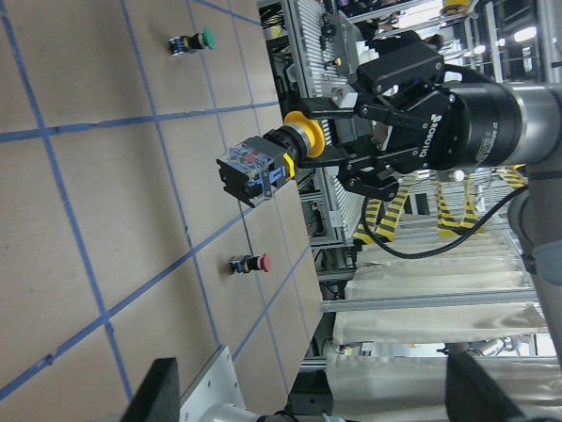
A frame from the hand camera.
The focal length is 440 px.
**How far into the scene is the spot at pixel <90, 383>, counting from the camera (m)? Leave out the unit.**
0.526

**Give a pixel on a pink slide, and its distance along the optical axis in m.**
Can't see any pink slide.

**Checking: how far is the button at pixel <269, 158> from my camera right now (m)? Leave out the unit.**
0.361

**which of the spot at pixel <405, 391> and the spot at pixel <192, 145> does the camera see from farther away**
spot at pixel <405, 391>

